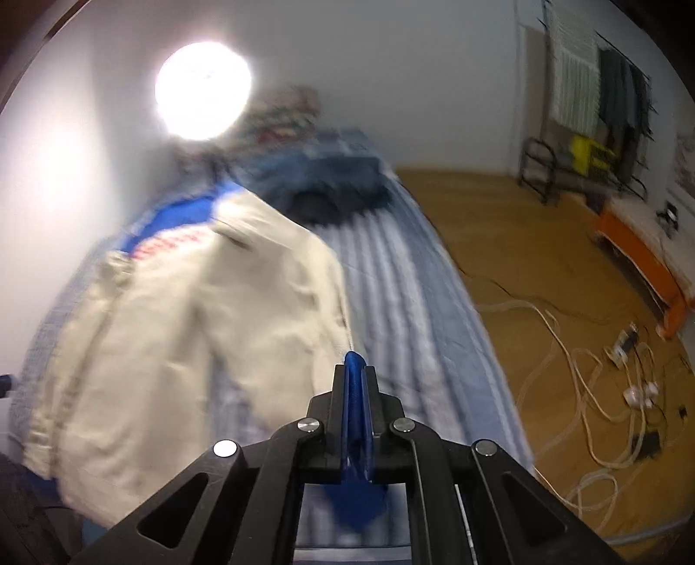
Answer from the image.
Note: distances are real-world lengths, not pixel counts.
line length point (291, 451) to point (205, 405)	19 cm.
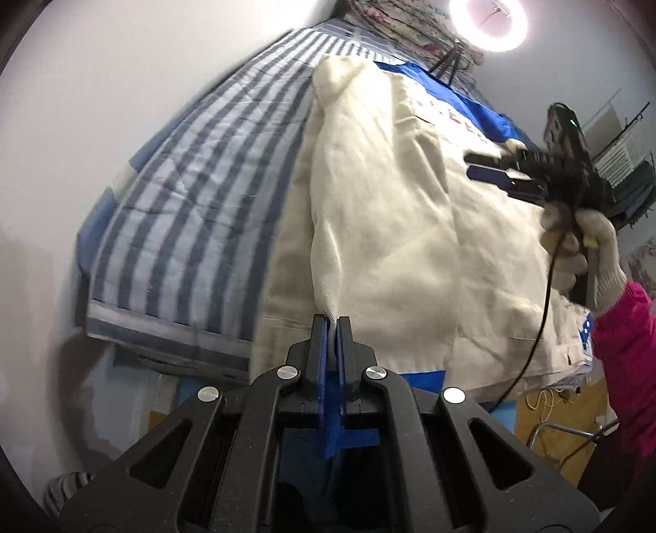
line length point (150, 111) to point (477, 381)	40 cm.
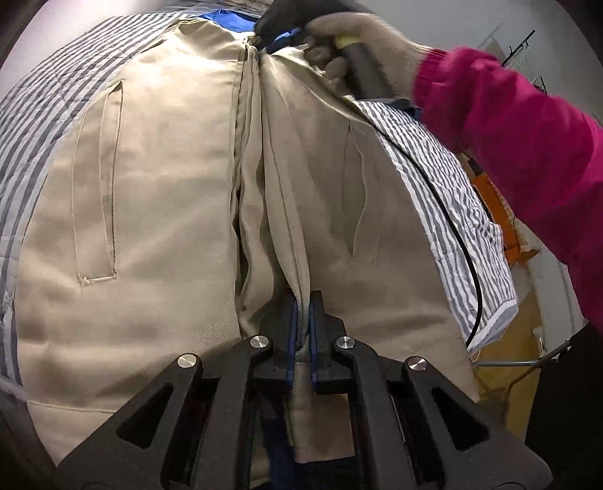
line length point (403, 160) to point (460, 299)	20 cm.
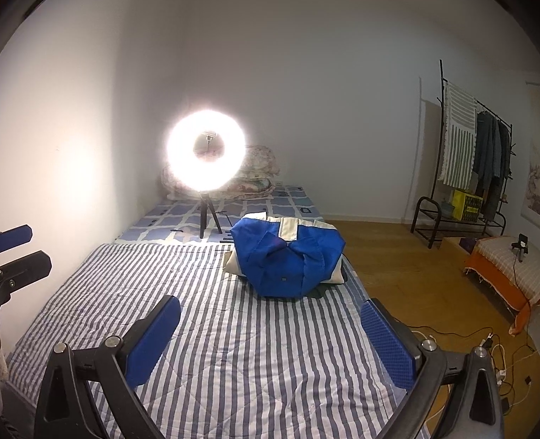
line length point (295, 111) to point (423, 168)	145 cm.
